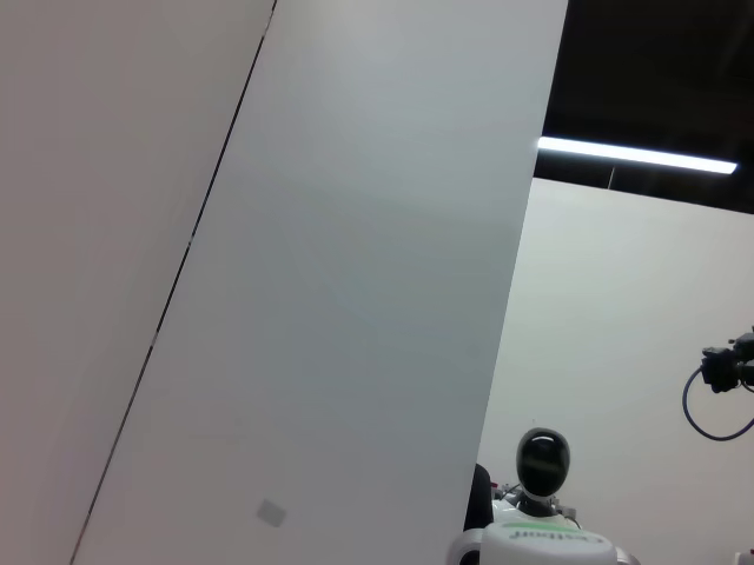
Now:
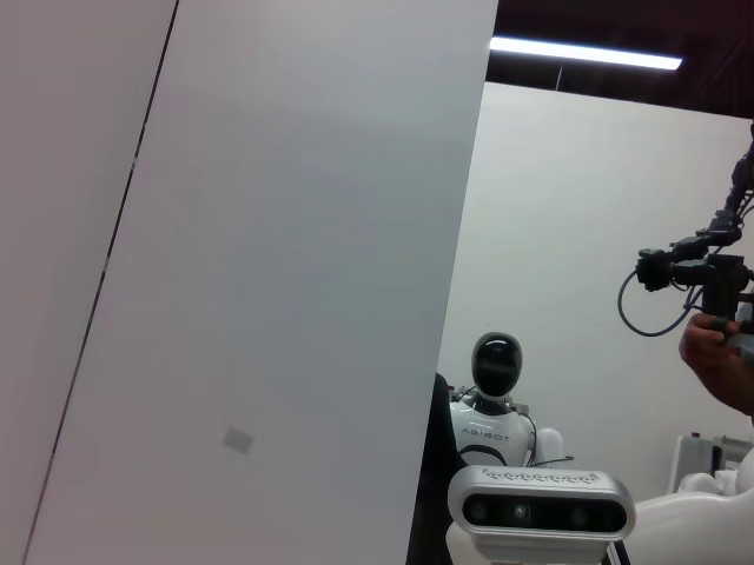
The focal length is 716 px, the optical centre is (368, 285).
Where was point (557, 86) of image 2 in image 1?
[609, 185]
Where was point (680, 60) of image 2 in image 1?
[735, 165]
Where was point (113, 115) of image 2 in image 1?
[176, 191]
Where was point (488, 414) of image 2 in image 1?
[532, 515]
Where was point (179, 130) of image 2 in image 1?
[237, 207]
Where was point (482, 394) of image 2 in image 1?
[526, 493]
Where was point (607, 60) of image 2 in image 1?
[660, 162]
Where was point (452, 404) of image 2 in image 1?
[495, 502]
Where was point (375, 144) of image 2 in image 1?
[423, 227]
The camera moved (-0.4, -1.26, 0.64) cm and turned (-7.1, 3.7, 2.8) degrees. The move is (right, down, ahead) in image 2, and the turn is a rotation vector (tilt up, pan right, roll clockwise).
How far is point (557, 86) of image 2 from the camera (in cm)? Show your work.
In image 1: (609, 185)
Lens distortion: small
Corrected for the turn = (609, 185) rotated by (7.1, -3.7, -2.8) degrees = (557, 85)
Disparity in y = 85 - 86 = -1 px, too small to triangulate
Depth by eye ~ 415.5 cm
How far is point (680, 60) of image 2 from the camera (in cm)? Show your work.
In image 1: (735, 165)
Lens distortion: small
Corrected for the turn = (735, 165) rotated by (7.1, -3.7, -2.8) degrees = (680, 60)
Disparity in x = 680 - 680 = 0 px, too small to triangulate
Depth by eye ~ 387.4 cm
